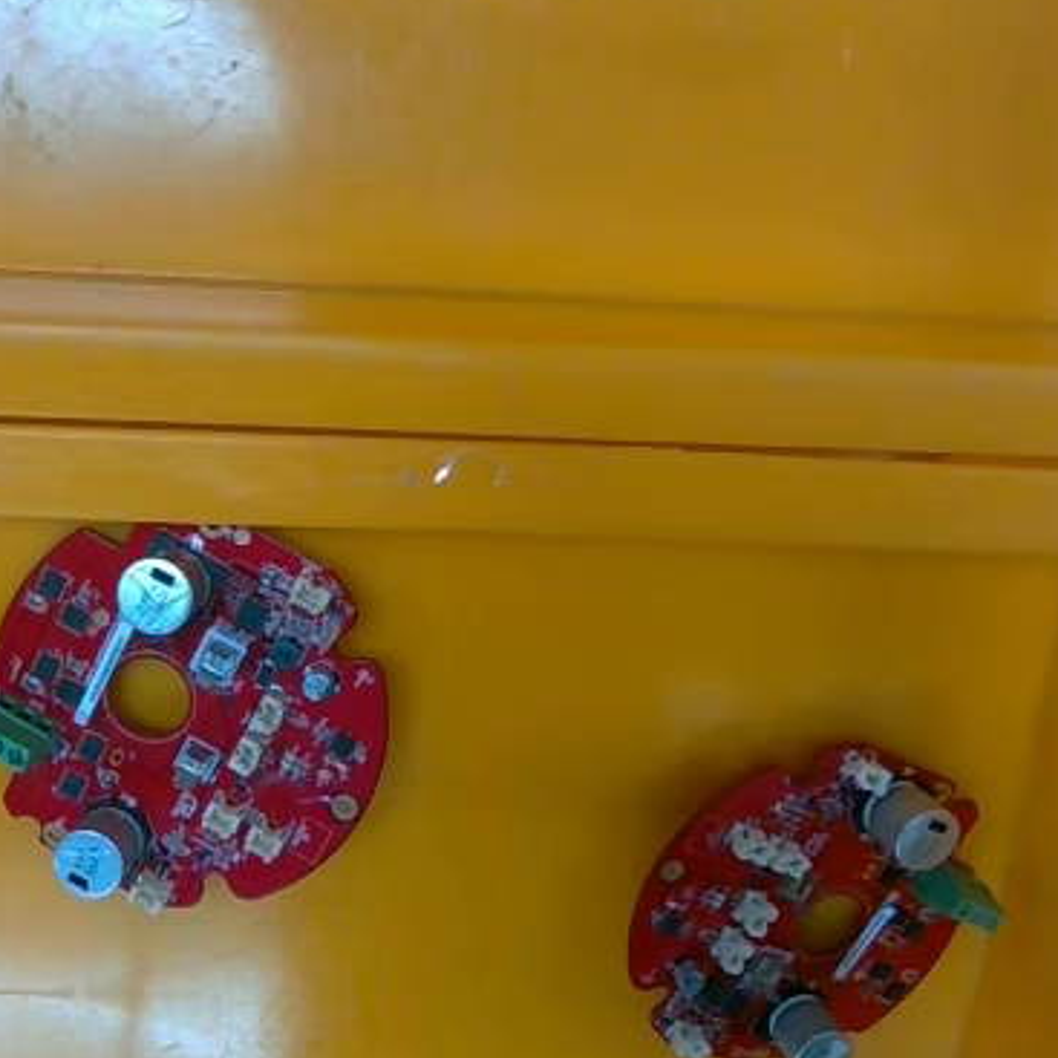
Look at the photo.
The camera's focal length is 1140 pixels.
Quick check: width of the circuit board at [272, 750]? Report lengths in cm. 9.1
please estimate depth for the circuit board at [272, 750]
Report lengths in cm. 25.4
